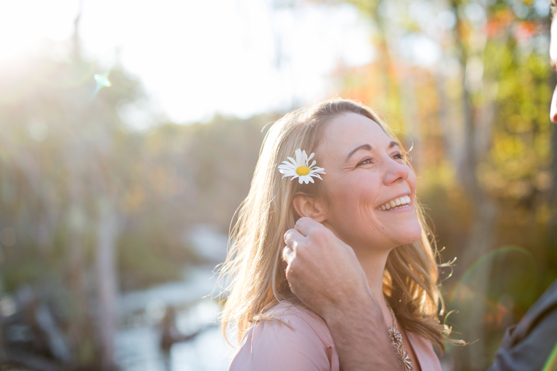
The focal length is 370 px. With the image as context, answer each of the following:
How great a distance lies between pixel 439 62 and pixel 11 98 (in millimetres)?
13975

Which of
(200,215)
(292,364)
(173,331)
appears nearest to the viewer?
(292,364)

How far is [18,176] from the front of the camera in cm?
1089

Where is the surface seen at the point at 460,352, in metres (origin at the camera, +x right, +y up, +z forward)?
(4.03, -3.70, 8.12)

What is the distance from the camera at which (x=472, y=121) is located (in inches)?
348

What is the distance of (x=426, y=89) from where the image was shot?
68.3 ft

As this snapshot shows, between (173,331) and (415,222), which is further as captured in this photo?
(173,331)

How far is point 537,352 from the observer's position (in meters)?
1.03

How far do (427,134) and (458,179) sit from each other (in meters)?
9.74

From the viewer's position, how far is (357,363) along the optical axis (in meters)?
1.20

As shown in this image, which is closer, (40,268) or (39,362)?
(39,362)

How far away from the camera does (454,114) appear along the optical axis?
17116 mm

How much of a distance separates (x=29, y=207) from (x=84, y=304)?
3.71m

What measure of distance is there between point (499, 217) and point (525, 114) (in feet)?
16.6

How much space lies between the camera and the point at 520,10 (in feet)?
25.7

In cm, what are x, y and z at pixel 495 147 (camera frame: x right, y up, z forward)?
(889, 154, 1502)

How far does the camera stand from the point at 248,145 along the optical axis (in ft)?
125

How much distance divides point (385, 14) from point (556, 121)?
14780mm

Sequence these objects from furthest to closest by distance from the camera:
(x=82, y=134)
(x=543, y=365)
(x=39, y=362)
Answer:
(x=39, y=362), (x=82, y=134), (x=543, y=365)

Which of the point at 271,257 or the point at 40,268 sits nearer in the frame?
the point at 271,257

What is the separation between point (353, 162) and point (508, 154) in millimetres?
16655

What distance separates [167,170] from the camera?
31.1 meters

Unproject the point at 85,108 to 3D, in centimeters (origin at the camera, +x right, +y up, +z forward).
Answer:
(-517, 206, 978)
